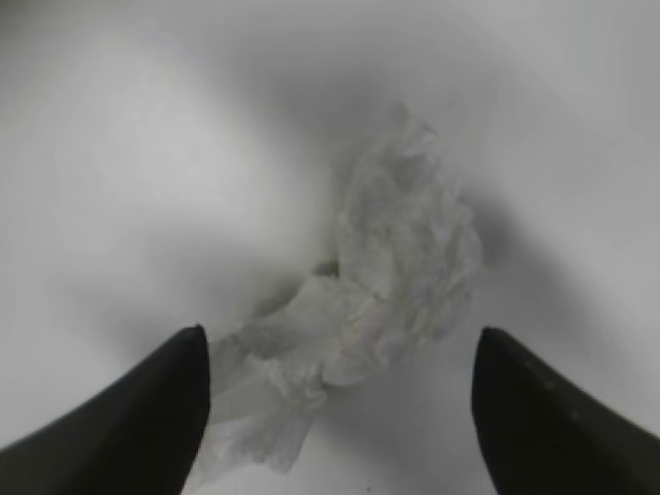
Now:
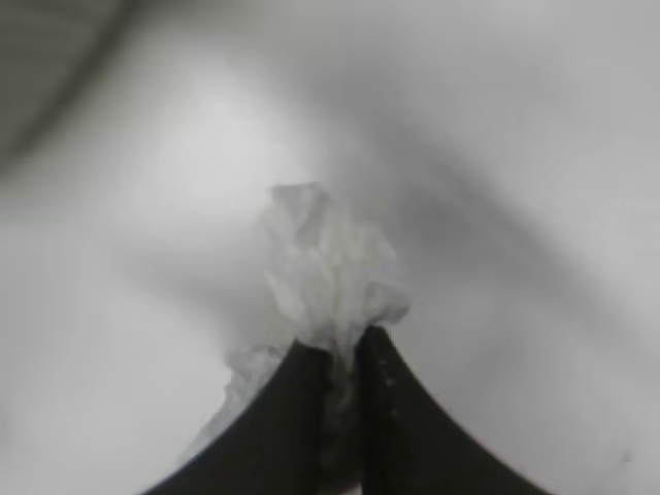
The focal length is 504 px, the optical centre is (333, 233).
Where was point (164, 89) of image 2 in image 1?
out of view
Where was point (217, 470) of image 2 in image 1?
on the gripper
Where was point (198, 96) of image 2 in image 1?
out of view
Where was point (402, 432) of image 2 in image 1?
on the gripper
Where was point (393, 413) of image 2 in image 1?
on the gripper
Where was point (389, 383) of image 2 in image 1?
on the gripper
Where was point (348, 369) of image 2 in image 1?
on the gripper
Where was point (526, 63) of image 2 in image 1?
out of view
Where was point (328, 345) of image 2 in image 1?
on the gripper
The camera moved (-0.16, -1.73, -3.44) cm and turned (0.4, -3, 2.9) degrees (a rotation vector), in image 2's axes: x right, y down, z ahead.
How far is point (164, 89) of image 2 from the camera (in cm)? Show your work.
In image 1: out of view, so can't triangulate
Depth by eye: about 15.7 cm
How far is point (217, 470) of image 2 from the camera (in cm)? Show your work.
In image 1: it moves with the camera, so can't triangulate
Depth by eye: about 6.5 cm
